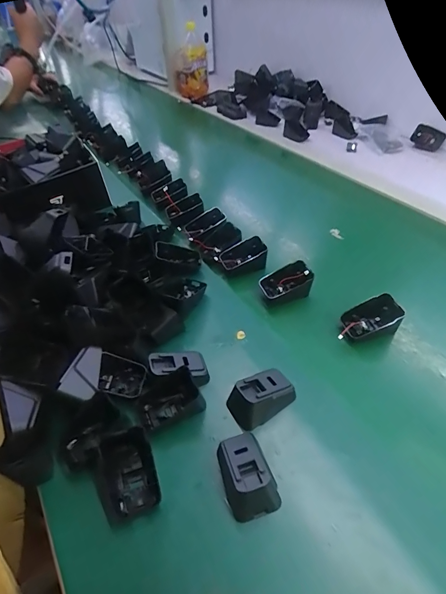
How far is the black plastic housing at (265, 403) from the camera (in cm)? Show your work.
Opposite edges: (232, 416), (285, 377)
Real span ~ 6.9 cm
Span in pixels = sqrt((285 - 232)**2 + (416 - 377)**2) = 66 px
Focal length ~ 350 px
Distance from the camera = focal length * real span / span in pixels = 350 * 6.9 / 66 = 36.6 cm
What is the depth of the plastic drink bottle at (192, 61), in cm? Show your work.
Opposite edges: (188, 21), (193, 99)
Real span ~ 26.5 cm
Span in pixels = sqrt((193 - 188)**2 + (99 - 21)**2) = 78 px
Distance from the camera = focal length * real span / span in pixels = 350 * 26.5 / 78 = 118.9 cm
